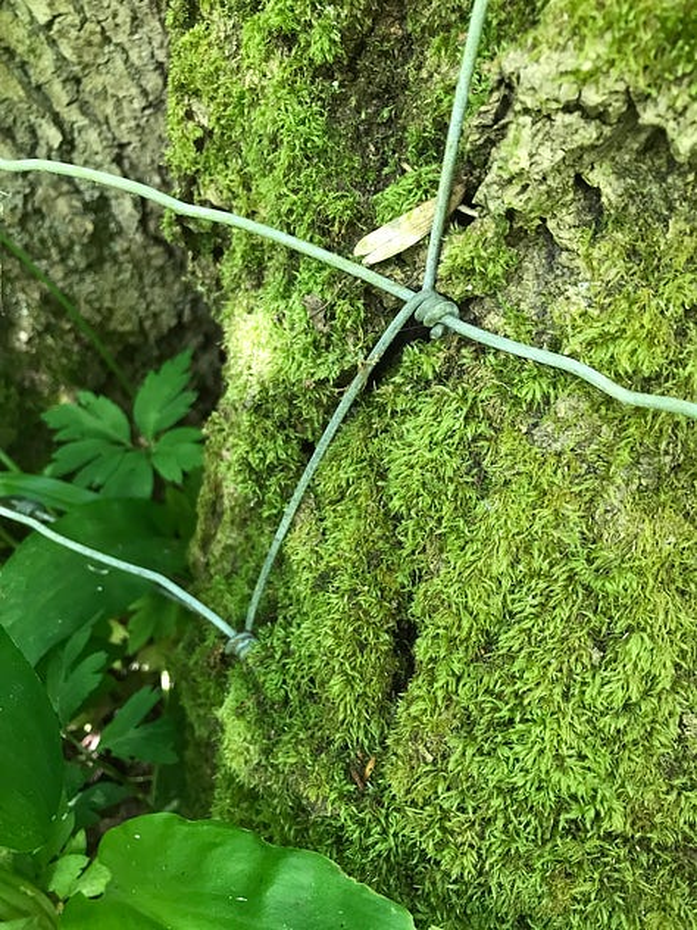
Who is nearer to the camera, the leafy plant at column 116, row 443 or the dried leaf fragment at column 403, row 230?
dried leaf fragment
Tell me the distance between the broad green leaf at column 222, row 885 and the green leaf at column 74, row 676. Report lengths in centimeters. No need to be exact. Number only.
12
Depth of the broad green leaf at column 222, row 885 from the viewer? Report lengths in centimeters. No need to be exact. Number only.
34
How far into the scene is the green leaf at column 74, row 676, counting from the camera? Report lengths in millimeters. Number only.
437
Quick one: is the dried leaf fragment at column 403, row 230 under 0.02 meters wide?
yes
